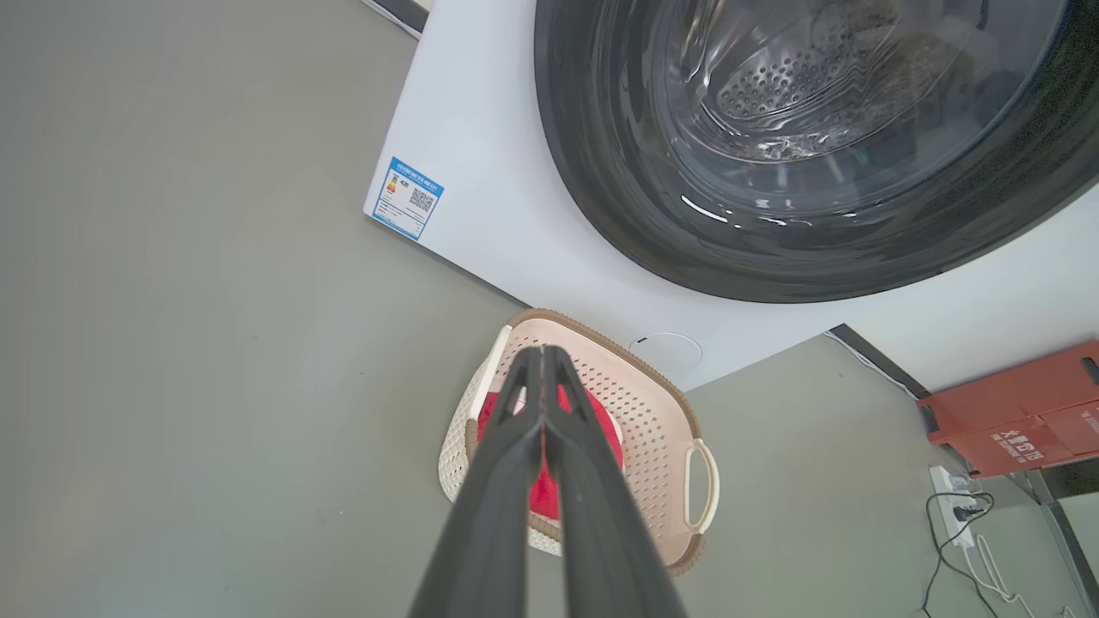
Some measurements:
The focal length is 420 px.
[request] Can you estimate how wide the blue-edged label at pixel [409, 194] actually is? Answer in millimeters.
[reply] 68 mm
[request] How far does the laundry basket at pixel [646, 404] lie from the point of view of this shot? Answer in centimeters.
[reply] 56.6 cm
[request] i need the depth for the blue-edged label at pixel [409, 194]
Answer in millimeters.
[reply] 526 mm
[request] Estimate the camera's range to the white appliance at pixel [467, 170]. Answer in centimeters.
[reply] 48.2 cm
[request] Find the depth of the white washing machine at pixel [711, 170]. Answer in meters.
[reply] 0.431 m
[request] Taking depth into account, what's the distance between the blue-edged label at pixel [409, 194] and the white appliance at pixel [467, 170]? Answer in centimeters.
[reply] 9.3 cm
